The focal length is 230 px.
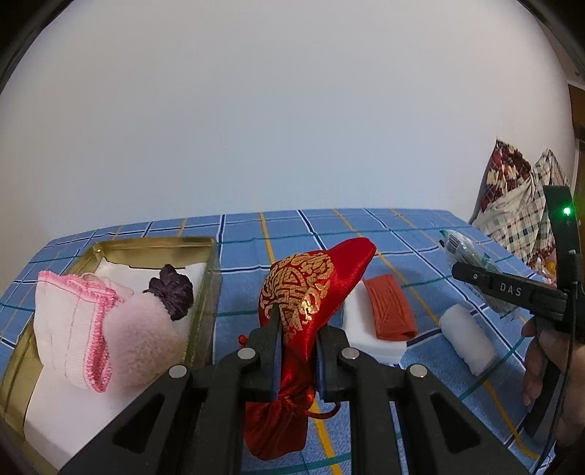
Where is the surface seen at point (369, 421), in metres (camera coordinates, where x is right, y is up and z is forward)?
(0.018, -0.042, 0.041)

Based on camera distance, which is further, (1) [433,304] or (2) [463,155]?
(2) [463,155]

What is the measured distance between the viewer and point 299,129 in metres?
0.39

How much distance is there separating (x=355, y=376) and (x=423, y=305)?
8.07 inches

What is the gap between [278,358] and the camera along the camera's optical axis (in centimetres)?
7.3

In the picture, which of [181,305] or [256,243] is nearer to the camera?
[181,305]

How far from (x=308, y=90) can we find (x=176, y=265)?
0.37m

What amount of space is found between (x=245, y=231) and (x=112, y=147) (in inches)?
12.79

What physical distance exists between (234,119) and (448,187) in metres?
0.56

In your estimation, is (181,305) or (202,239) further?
(202,239)

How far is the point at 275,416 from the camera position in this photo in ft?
0.25

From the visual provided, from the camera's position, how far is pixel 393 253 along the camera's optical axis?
12.73 inches

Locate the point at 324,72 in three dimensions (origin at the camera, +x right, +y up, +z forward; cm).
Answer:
(5.6, 32.7, 33.0)

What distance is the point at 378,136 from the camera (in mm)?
414

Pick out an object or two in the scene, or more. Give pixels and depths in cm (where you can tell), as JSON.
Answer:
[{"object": "pink pompom", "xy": [143, 336], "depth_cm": 12.4}, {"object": "rust-red folded cloth", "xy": [389, 307], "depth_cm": 17.2}, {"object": "white roll", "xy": [466, 340], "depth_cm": 14.7}, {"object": "gold tin", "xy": [205, 263]}, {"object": "pink-trimmed white cloth", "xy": [70, 325]}, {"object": "white foam block", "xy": [369, 344], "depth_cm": 15.0}]

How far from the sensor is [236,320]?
197mm

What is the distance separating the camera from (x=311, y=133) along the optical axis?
0.39 meters

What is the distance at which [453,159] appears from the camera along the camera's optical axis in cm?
46.5
